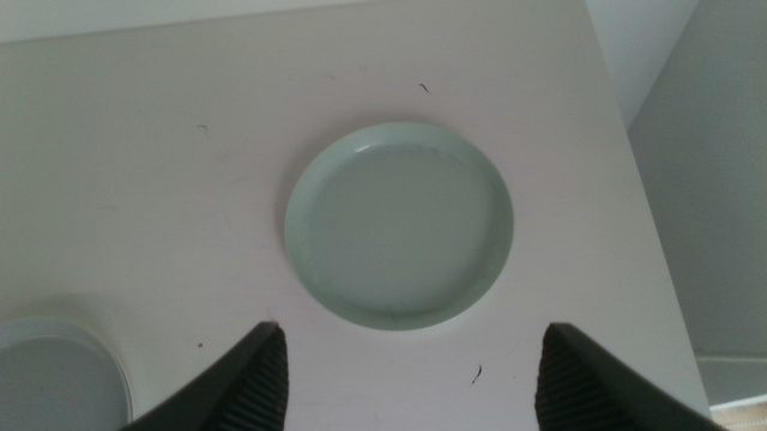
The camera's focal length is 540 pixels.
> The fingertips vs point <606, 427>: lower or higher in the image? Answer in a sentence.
The fingertips are higher in the image.
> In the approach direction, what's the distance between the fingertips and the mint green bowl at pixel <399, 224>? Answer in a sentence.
Measured along the approach axis, the fingertips are short of the mint green bowl at pixel <399, 224> by 0.330 m.
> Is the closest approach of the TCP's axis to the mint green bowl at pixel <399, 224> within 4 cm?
no
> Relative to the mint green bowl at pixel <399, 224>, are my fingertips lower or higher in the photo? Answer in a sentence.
In the photo, the fingertips appear lower than the mint green bowl at pixel <399, 224>.
